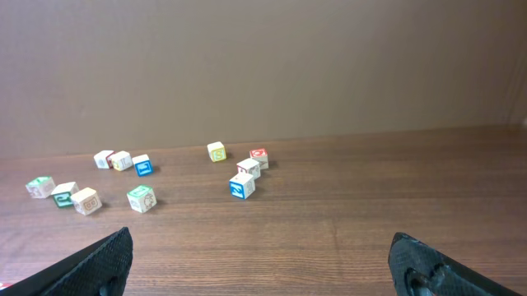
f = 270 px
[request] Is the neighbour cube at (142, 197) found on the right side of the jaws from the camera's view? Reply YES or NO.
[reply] NO.
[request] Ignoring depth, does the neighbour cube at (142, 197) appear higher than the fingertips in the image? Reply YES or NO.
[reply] YES.
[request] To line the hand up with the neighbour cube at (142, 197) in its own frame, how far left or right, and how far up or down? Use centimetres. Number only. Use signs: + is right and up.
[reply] -19, -18
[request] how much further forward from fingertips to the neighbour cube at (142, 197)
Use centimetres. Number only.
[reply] 28
